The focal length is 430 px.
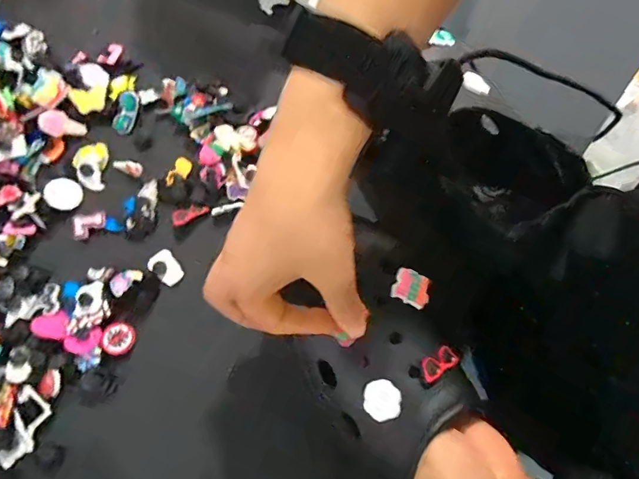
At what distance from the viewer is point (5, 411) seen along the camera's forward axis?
346 mm

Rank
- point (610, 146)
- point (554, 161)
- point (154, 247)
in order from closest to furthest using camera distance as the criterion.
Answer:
point (554, 161), point (154, 247), point (610, 146)

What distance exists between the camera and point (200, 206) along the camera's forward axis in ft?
1.28

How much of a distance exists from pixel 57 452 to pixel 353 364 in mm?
250

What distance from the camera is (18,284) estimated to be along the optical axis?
384 millimetres

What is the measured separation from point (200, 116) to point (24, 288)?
0.21m

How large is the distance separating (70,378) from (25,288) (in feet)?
0.29

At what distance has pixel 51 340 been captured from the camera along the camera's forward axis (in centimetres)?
36.1

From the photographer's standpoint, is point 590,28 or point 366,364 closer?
point 366,364

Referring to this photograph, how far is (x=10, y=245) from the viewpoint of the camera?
0.39 meters

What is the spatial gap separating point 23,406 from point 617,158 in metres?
1.44

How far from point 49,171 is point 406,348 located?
0.35m

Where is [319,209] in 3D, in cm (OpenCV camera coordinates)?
(0.0, -1.3, 19.4)

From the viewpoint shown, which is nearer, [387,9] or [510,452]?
[387,9]

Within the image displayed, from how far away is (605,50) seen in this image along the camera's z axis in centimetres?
44.9

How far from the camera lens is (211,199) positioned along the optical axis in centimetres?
39.0

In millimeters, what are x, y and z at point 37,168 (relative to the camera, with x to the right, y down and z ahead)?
(-250, -63, 412)

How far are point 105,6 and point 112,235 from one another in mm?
269

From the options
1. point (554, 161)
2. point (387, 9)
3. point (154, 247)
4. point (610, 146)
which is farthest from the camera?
point (610, 146)

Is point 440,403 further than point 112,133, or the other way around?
point 112,133

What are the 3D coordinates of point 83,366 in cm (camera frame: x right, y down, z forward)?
(-18.5, 10.1, 36.1)

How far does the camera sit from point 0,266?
1.257ft

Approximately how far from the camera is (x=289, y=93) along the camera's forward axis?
0.17 metres
